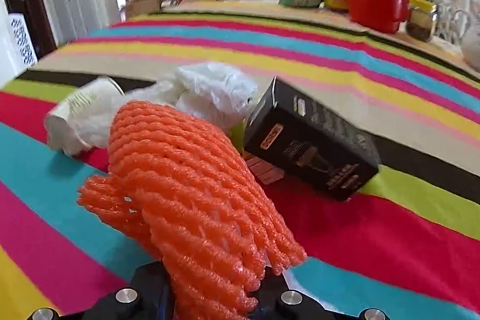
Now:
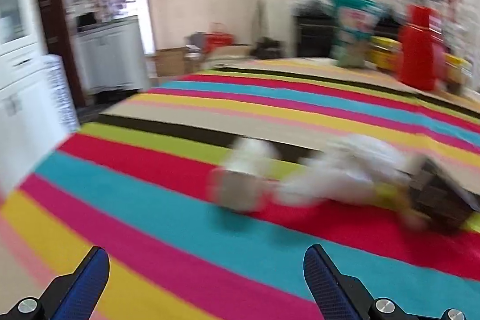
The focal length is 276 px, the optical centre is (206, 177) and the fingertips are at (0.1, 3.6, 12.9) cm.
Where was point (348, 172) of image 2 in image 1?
[174, 104]
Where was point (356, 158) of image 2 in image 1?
[184, 86]
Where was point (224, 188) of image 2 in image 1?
[51, 131]
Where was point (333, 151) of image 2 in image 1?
[163, 80]
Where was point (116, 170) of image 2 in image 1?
[6, 124]
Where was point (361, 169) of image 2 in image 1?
[192, 99]
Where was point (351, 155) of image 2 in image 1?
[178, 82]
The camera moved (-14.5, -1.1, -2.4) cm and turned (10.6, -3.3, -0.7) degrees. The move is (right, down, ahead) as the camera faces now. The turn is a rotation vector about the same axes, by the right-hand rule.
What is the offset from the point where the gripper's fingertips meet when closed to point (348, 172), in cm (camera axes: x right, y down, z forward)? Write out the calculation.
Match in image 1: (174, 104)
Lens distortion: too large to triangulate
Estimated depth ≈ 23.3 cm
Right of the camera ≈ 13.2 cm
Down from the camera ≈ -0.5 cm
Offset = (right, down, depth) − fingertips = (13.2, -0.5, 23.3) − (0.1, 3.6, 12.9) = (13.1, -4.1, 10.4) cm
Between the fingers? no
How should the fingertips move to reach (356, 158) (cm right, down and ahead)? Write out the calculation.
Match in image 1: (184, 86)
Lens distortion: too large to triangulate
Estimated depth ≈ 23.5 cm
Right of the camera ≈ 14.3 cm
Down from the camera ≈ -1.8 cm
Offset = (right, down, depth) − fingertips = (14.3, -1.8, 23.5) − (0.1, 3.6, 12.9) = (14.2, -5.4, 10.6) cm
Between the fingers? no
